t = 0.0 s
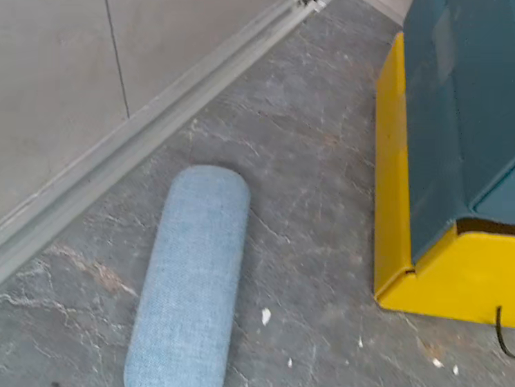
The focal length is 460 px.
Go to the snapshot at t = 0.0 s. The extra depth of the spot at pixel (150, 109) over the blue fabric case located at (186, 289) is 15.1 cm.
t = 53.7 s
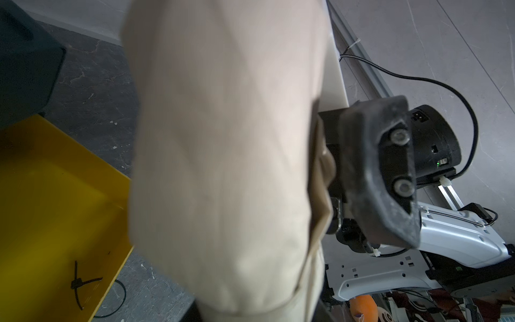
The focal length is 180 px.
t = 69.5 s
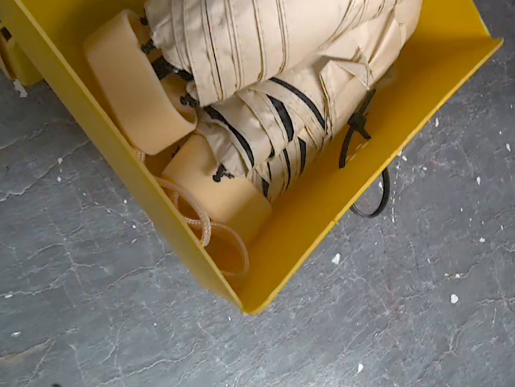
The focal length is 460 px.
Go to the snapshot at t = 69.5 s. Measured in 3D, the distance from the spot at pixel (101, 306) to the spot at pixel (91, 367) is 3.0 cm.
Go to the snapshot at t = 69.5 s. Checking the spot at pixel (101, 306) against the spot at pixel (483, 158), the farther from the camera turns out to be the spot at pixel (483, 158).
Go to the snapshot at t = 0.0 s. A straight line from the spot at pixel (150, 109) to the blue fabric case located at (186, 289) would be 21.1 cm long.
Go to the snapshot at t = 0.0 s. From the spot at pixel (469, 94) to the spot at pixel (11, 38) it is 28.1 cm.
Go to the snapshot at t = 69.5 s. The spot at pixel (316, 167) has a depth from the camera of 23.1 cm.
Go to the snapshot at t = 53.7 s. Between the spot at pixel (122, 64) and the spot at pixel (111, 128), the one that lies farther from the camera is the spot at pixel (122, 64).
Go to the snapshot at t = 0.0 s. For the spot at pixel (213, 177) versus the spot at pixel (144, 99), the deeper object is the spot at pixel (144, 99).
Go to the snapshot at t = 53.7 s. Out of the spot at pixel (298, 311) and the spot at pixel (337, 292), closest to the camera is the spot at pixel (298, 311).
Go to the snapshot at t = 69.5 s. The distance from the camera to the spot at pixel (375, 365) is 33.5 cm.
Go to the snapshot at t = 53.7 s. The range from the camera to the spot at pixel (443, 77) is 54.0 cm.
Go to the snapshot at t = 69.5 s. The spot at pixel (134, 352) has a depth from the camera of 28.1 cm.
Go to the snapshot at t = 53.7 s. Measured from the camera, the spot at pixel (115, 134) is 35.3 cm away.
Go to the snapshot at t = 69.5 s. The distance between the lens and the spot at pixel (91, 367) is 27.2 cm.
